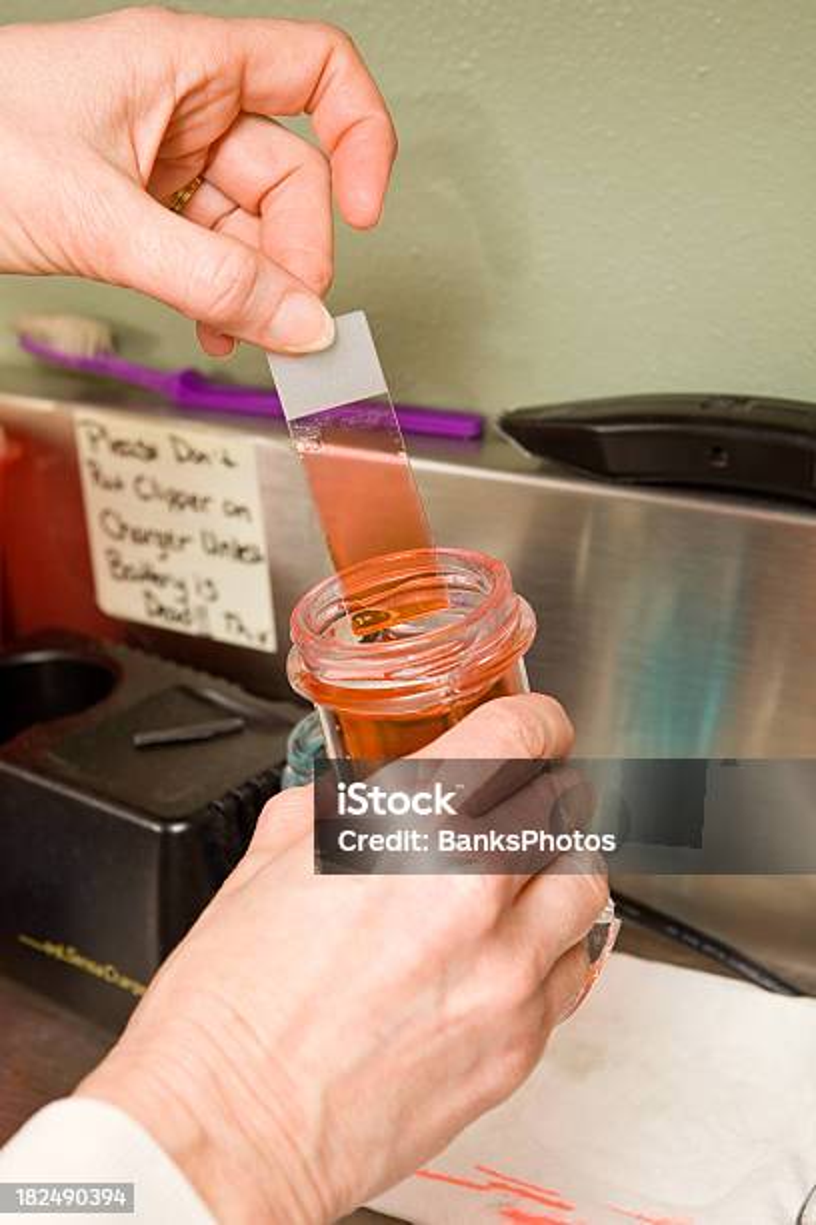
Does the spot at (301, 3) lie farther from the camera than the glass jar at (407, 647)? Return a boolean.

True

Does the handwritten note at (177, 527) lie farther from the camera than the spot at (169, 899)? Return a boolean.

True

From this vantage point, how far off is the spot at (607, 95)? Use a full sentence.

The camera sees the spot at (607, 95) at a depth of 23.3 inches.

